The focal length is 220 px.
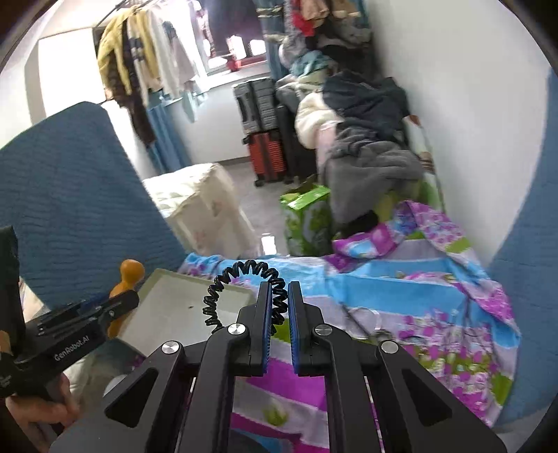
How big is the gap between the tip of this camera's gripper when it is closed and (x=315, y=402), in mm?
234

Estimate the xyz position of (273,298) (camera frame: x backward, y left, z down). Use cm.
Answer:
(-12.2, 0.2, 3.9)

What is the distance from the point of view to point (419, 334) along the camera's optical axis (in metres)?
0.289

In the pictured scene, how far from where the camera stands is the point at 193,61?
1.013 metres

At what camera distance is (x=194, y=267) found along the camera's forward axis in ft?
1.688

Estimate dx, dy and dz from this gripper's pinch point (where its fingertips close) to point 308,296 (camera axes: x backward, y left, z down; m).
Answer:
(-0.271, -0.058, 0.086)

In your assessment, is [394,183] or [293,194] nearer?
[394,183]

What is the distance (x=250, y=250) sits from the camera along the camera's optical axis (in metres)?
0.988

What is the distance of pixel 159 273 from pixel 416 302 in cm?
52.5

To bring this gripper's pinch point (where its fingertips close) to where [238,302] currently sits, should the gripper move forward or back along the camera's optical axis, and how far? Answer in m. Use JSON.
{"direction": "forward", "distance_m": 0.229}

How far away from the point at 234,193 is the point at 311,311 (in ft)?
2.622

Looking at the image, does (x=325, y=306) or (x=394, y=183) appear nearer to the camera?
(x=325, y=306)

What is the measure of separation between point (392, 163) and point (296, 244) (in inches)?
19.87

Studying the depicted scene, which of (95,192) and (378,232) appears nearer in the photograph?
(95,192)

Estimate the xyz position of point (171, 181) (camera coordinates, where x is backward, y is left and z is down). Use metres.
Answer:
(-0.682, 0.379, -0.184)

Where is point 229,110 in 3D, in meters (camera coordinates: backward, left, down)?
(-1.884, 0.489, -1.244)

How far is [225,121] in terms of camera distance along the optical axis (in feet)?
6.492

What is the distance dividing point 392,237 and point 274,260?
13.74 inches

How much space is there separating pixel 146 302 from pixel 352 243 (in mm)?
594

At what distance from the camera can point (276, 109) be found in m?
1.267

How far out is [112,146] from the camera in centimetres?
32.6

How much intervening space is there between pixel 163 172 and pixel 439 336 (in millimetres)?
2627

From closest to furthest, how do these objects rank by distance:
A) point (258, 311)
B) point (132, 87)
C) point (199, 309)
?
point (258, 311) → point (199, 309) → point (132, 87)

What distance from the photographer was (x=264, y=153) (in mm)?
1538

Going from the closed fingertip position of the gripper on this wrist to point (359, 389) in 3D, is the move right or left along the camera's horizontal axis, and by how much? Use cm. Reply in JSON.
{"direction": "right", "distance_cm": 2.3}

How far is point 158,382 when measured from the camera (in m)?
0.048

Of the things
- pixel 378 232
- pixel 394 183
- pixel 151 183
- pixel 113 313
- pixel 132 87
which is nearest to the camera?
pixel 113 313
